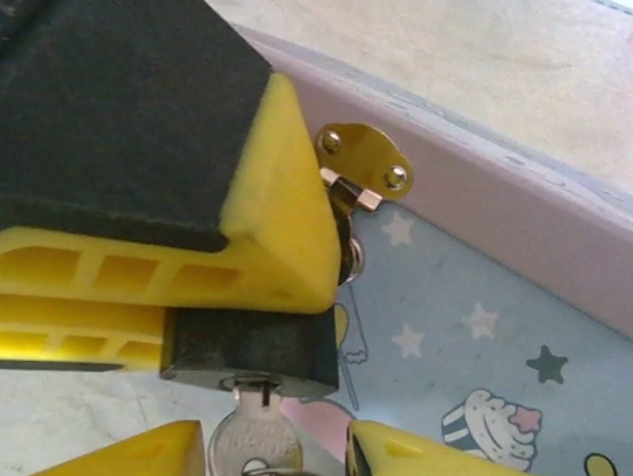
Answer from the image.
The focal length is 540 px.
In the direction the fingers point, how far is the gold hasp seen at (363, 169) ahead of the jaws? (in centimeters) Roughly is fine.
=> Ignoring sideways offset, the gold hasp seen at (363, 169) is ahead of the fingertips along the gripper's pointing direction by 4 centimeters.
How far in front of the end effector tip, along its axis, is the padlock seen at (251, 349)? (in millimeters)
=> The along-axis distance from the fingertips to the padlock seen at (251, 349) works out to 5 millimeters.
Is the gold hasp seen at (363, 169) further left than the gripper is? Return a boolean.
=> False
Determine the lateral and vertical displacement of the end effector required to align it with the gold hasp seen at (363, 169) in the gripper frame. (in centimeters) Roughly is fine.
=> The sideways and vertical offset from the gripper's axis to the gold hasp seen at (363, 169) is 2 centimeters to the right and 4 centimeters up.
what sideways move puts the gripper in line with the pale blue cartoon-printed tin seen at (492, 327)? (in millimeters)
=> Seen from the wrist camera, the pale blue cartoon-printed tin seen at (492, 327) is offset from the fingertips by 41 millimeters to the right.
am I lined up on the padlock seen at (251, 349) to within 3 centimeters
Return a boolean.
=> True
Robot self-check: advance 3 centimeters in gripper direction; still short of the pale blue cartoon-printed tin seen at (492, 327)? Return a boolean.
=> False
